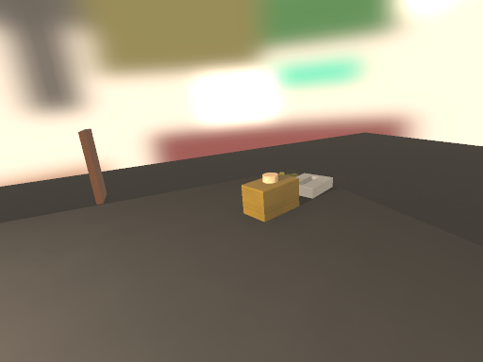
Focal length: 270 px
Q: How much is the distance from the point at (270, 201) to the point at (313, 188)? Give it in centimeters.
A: Roughly 12cm
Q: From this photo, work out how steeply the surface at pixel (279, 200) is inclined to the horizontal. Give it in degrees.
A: Roughly 90 deg
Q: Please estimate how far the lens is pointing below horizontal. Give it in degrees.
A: Roughly 17 deg
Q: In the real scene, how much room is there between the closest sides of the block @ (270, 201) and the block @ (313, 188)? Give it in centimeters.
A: Roughly 4cm
